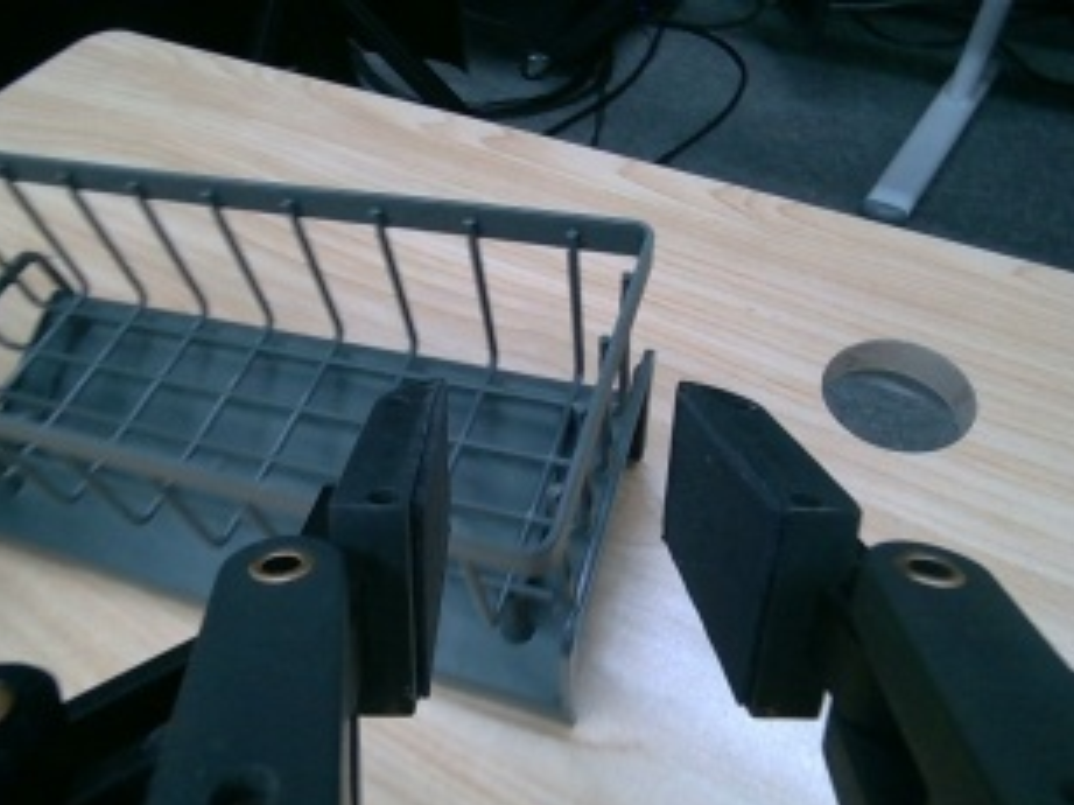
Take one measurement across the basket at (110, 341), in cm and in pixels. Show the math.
Real span ≈ 13.3 cm
Opposite edges: (148, 581), (253, 182)
Span in pixels = √((253 - 148)² + (581 - 182)²) = 413 px
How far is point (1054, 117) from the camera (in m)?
1.295
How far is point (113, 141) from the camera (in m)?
0.433
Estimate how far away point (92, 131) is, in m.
0.443
